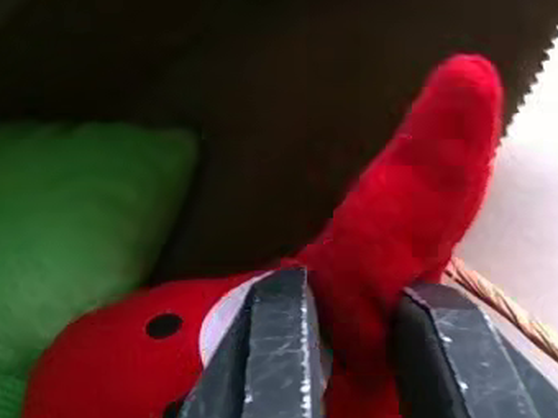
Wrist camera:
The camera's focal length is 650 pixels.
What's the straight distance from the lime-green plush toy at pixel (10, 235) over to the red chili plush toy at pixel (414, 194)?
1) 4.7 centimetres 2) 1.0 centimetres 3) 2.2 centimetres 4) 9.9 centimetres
4) 9.9 centimetres
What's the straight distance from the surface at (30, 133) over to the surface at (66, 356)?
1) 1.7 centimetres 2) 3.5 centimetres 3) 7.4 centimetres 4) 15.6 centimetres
3) 7.4 centimetres
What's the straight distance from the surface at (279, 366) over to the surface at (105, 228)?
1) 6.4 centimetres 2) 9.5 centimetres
2) 9.5 centimetres
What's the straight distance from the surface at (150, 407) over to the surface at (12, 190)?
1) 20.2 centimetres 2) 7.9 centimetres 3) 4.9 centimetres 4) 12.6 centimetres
2) 7.9 centimetres
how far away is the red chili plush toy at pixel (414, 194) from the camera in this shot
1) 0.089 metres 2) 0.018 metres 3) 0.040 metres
1) 0.089 metres
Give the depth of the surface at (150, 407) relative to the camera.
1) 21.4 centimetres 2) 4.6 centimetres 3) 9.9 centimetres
3) 9.9 centimetres
